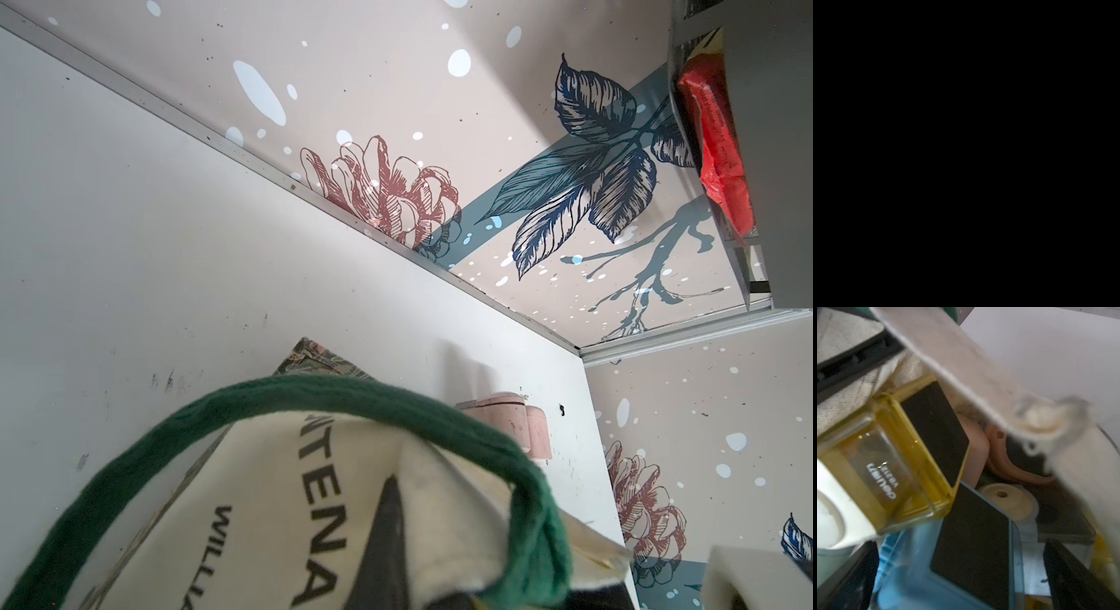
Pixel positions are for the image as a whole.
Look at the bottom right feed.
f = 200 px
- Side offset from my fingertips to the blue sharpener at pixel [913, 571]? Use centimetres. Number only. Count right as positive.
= -2.0
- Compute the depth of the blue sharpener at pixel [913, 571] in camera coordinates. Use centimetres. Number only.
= 7.8
